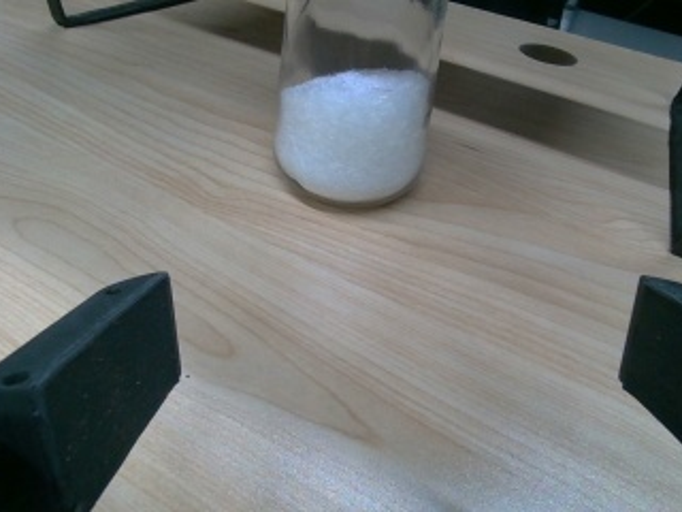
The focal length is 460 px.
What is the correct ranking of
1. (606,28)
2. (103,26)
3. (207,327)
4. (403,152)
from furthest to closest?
(606,28)
(103,26)
(403,152)
(207,327)

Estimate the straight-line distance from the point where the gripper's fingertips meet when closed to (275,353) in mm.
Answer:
37

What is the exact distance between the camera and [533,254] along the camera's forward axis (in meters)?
0.16

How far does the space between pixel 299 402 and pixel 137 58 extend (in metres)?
0.22

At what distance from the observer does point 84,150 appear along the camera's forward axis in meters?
0.18

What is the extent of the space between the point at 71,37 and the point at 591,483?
309 millimetres

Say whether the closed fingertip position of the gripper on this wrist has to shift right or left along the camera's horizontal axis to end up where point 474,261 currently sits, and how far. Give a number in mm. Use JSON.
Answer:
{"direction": "right", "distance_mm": 33}

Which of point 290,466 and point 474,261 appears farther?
point 474,261

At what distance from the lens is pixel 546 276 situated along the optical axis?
156mm

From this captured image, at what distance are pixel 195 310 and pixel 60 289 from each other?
0.125 feet

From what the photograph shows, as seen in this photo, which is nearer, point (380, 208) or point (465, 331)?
point (465, 331)

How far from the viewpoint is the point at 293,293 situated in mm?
139

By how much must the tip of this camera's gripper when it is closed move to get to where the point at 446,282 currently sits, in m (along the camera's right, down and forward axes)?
(0.021, 0.002, 0.037)

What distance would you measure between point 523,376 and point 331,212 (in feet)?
0.28

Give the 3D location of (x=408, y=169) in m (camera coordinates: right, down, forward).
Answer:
(0.024, -0.030, 0.163)

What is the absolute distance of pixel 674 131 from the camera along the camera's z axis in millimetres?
248

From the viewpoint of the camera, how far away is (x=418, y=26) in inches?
5.46

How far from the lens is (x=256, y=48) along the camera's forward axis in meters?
0.28

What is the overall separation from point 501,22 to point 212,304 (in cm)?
36.2

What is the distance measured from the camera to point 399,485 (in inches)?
4.00

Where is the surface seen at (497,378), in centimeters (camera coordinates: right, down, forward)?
(4.3, 3.3, 12.4)

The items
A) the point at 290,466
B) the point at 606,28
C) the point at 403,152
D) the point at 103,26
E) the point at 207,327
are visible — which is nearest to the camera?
the point at 290,466

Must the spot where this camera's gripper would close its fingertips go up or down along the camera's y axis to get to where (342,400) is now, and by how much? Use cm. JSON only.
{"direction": "down", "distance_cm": 2.9}

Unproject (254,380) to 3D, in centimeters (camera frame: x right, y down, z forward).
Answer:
(-2.1, 3.1, 11.7)

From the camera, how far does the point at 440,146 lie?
8.40 inches

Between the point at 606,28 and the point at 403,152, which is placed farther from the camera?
the point at 606,28

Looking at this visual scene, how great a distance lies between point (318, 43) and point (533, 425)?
0.12m
